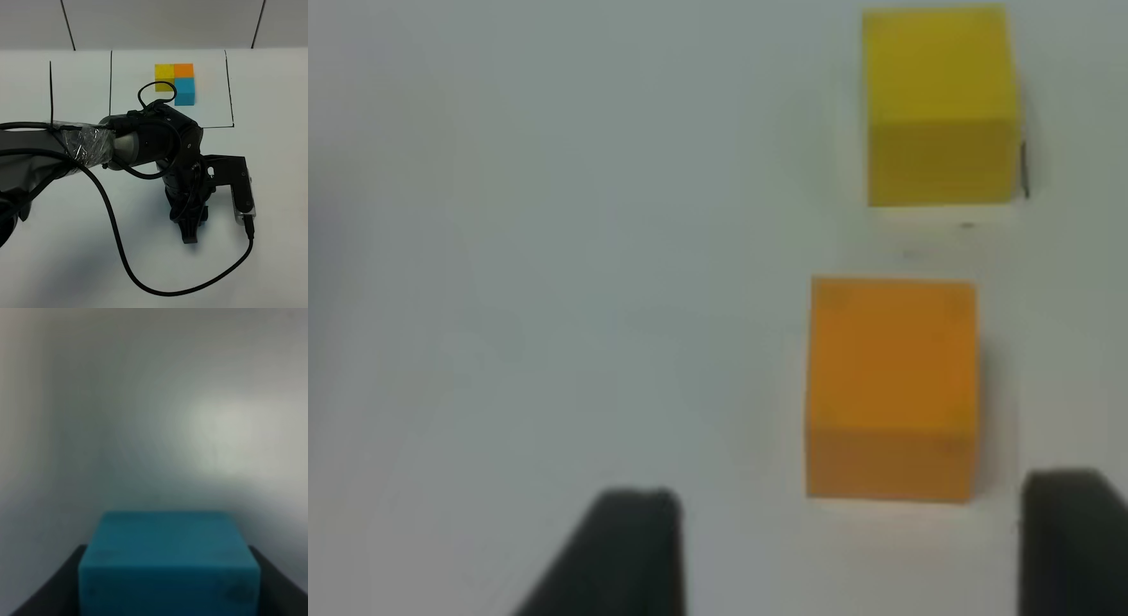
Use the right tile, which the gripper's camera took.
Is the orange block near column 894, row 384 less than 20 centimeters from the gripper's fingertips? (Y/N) N
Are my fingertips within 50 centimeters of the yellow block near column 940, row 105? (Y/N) Y
